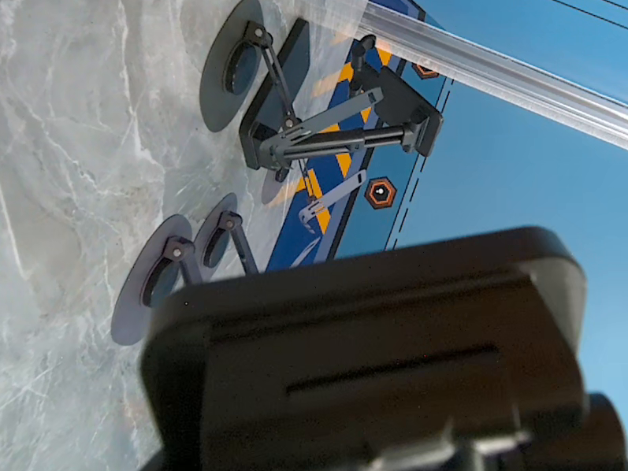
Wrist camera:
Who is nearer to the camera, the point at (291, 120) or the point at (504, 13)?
the point at (291, 120)

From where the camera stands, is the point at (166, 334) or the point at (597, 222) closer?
the point at (166, 334)

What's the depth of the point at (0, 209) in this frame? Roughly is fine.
21 cm

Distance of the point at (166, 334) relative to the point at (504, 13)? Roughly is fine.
63 cm

